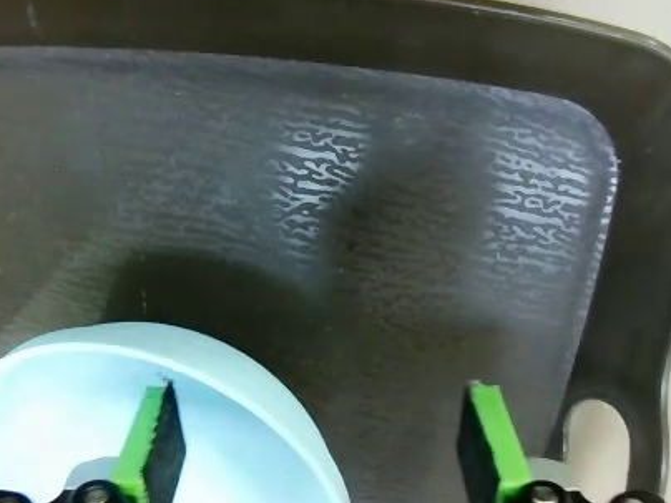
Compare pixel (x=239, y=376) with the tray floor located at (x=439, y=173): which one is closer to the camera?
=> Pixel (x=239, y=376)
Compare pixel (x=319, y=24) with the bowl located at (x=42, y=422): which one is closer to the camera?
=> Pixel (x=319, y=24)
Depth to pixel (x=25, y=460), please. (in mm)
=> Roughly 158 millimeters
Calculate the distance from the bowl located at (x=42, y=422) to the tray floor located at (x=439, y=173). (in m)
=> Roughly 0.134 meters
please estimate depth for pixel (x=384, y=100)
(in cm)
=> Roughly 15.5 centimeters
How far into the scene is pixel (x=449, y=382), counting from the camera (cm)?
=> Roughly 17.7 centimeters
